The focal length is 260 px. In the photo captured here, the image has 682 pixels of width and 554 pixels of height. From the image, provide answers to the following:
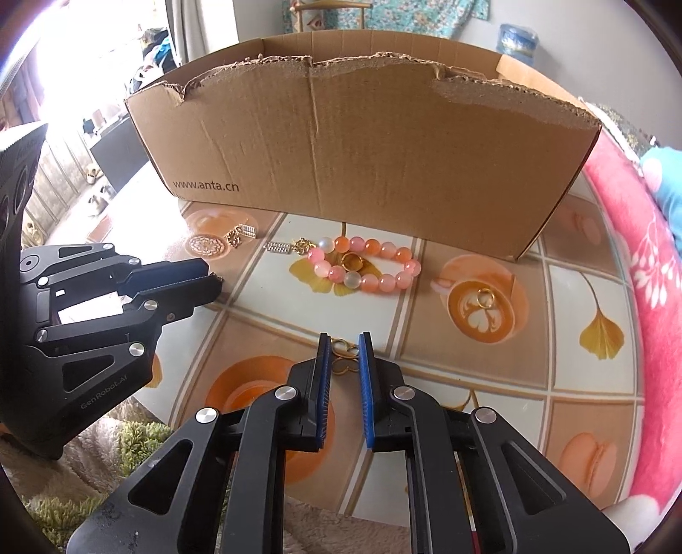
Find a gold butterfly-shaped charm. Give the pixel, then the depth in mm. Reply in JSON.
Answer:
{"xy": [344, 350], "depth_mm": 192}

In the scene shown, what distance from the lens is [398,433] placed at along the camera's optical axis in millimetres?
73

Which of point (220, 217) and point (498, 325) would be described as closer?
point (498, 325)

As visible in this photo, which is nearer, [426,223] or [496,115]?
[496,115]

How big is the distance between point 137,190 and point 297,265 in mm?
334

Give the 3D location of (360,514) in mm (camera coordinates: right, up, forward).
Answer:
(11, -157, 140)

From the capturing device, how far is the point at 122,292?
0.151 meters

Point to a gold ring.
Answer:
(352, 261)

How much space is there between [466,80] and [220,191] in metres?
0.257

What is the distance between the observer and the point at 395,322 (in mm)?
206

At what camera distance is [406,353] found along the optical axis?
0.637 feet

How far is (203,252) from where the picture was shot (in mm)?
246

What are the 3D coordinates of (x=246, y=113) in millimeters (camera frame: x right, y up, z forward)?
(-78, 140, 171)

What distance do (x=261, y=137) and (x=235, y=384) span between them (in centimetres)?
19.9

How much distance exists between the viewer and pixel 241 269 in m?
0.236

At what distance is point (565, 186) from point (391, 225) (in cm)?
16.1

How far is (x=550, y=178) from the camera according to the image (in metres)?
0.143

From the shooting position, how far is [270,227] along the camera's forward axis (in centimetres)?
25.9

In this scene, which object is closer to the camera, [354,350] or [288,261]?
[354,350]
